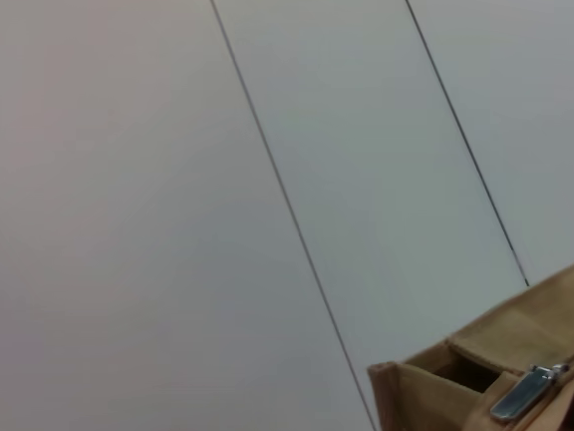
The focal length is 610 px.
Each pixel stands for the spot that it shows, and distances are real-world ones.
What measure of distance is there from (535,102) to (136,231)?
0.59m

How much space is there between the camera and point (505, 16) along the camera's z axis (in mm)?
833

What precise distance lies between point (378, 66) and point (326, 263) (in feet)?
1.08

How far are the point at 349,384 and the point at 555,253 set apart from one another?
1.388ft

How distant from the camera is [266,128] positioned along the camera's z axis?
621 mm

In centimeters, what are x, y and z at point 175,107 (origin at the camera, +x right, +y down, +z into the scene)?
(-10.0, -9.7, 55.0)

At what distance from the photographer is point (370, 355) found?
1.964 feet

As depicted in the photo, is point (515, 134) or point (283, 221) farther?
point (515, 134)

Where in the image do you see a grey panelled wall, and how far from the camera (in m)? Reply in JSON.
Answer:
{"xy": [280, 130], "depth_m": 0.634}

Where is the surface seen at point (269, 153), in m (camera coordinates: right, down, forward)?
(-0.018, -0.063, 0.612)

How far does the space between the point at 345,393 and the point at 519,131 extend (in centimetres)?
48.0

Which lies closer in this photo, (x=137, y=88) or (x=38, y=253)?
(x=38, y=253)

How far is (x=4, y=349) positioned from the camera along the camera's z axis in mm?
388

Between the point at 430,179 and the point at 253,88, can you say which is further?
the point at 430,179

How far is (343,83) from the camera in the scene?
0.74 meters

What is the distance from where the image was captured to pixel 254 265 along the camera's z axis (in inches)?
21.43

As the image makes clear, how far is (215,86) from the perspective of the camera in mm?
594

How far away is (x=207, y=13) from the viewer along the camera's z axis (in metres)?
0.62
